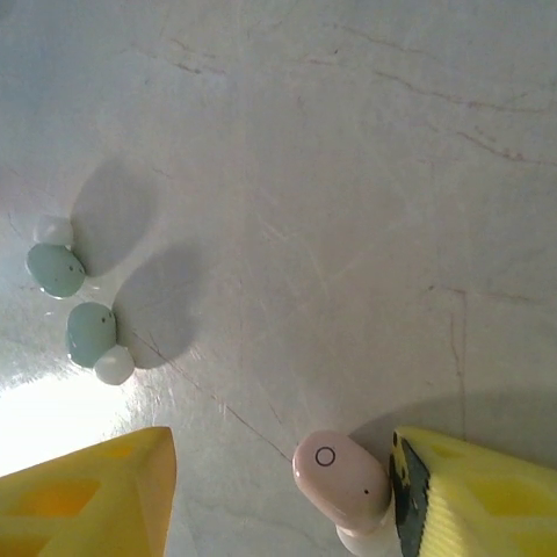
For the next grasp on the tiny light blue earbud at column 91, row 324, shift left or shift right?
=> Left.
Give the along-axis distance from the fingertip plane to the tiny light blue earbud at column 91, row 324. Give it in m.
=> 0.053 metres.
